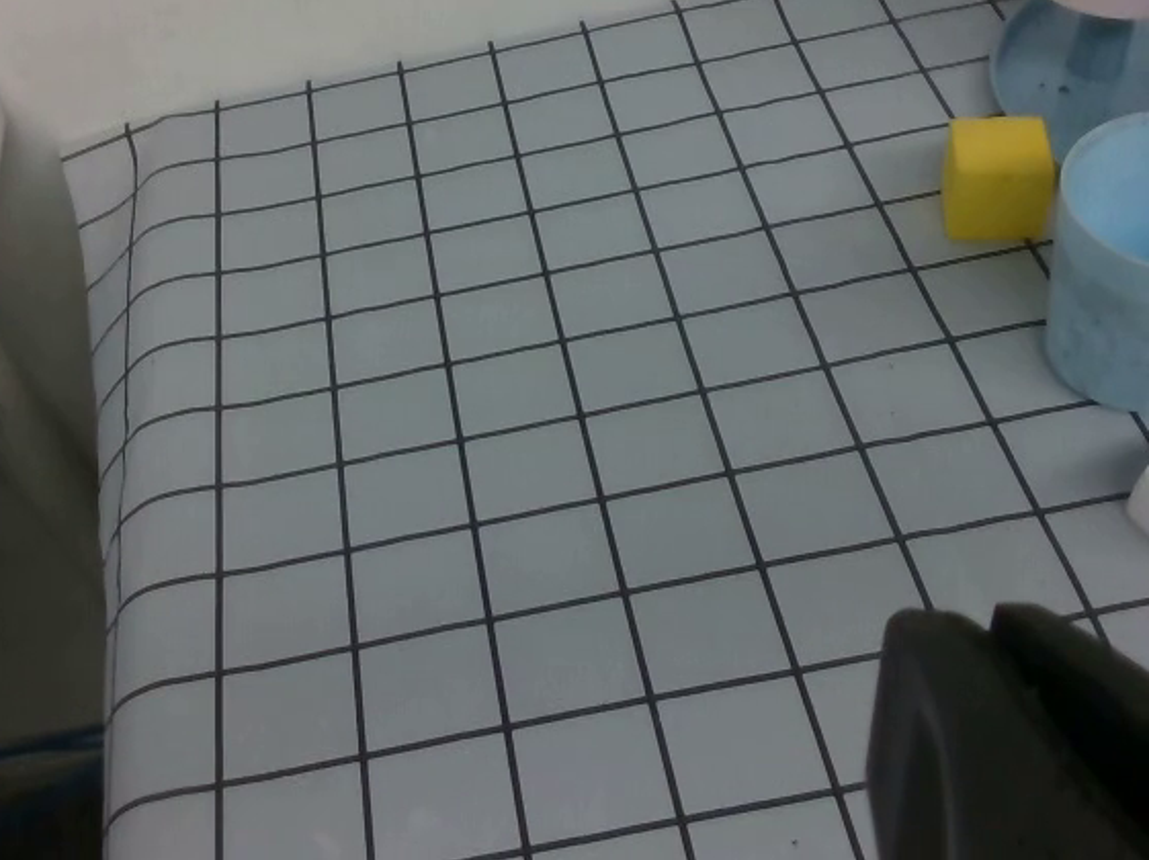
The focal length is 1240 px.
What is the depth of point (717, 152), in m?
0.617
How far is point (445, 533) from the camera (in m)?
0.491
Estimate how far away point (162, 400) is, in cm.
55.8
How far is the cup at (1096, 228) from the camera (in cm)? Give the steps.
Physical size ≈ 10.3 cm
Edge pixels: (1096, 130), (1096, 400)
Apparent size = 400 - 130 = 270 px
Depth = focal length · physical size / apparent size = 1240 · 10.3 / 270 = 47.3 cm
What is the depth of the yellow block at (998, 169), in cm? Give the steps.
Physical size ≈ 5.2 cm
Edge pixels: (998, 117), (998, 238)
Apparent size = 238 - 117 = 121 px
Depth = focal length · physical size / apparent size = 1240 · 5.2 / 121 = 53.3 cm
